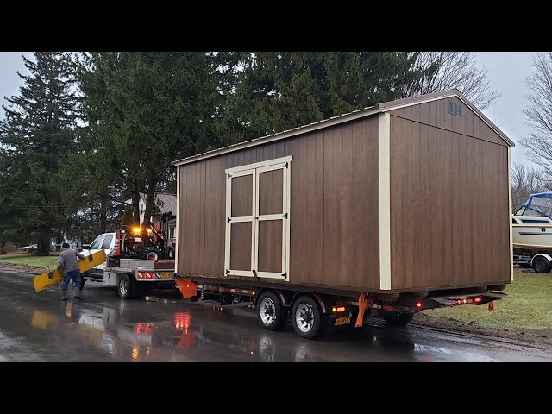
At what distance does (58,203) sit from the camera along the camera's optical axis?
42188 mm

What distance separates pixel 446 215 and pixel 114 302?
383 inches

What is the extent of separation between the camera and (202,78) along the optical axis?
2072cm

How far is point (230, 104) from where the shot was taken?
18062 mm

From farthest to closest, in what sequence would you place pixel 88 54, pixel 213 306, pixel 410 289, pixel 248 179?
pixel 88 54
pixel 213 306
pixel 248 179
pixel 410 289

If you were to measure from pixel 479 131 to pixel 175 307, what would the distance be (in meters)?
8.54

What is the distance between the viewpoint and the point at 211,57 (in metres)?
21.5

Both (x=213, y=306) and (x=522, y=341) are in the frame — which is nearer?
(x=522, y=341)

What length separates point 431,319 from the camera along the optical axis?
10508 millimetres

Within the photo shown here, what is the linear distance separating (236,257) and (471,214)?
457 centimetres

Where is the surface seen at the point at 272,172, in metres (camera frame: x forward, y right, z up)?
(9.32, -0.06, 0.67)

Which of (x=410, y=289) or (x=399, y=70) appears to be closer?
(x=410, y=289)

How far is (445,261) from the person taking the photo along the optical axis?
7.97 m

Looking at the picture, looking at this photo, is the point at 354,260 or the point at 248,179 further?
the point at 248,179

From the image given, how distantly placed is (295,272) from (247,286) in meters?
1.59

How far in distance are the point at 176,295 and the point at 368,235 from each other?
1006cm

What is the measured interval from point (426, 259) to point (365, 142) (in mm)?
2068

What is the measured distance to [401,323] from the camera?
32.0ft

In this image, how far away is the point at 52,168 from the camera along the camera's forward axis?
42.8 metres

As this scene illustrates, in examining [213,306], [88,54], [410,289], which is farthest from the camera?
[88,54]

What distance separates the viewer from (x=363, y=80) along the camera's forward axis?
17.5 metres

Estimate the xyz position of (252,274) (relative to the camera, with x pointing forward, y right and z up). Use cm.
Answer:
(955, -47, -133)

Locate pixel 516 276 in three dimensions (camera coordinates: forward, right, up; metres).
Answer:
(18.09, 8.93, -2.58)
